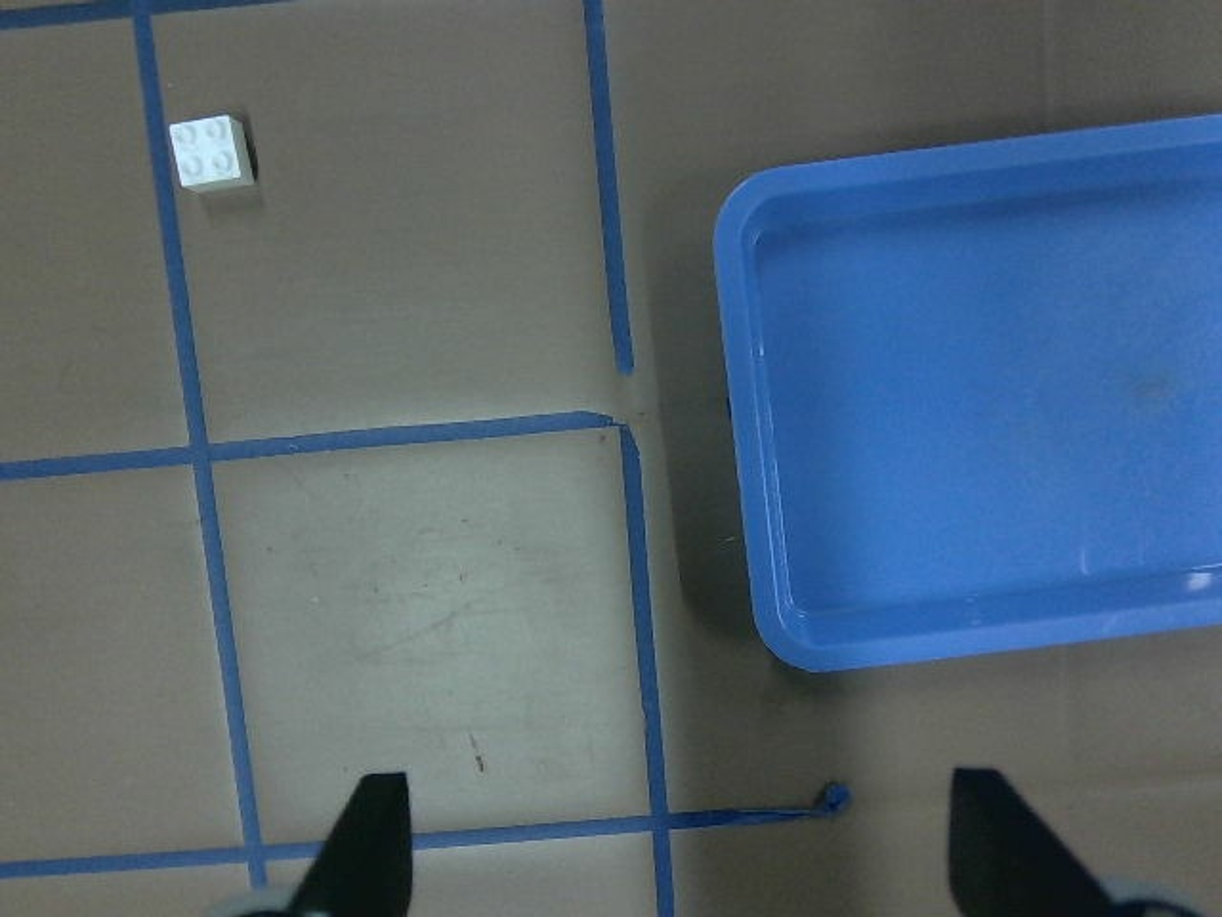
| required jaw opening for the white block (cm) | 3.6 |
